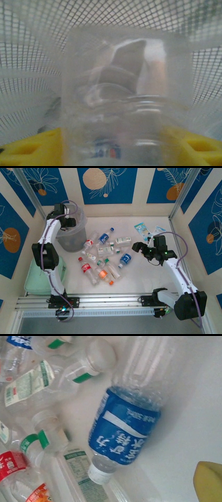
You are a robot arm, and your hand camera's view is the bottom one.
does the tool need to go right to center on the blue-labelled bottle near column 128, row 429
Yes.

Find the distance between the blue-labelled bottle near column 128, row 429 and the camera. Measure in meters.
0.202 m.

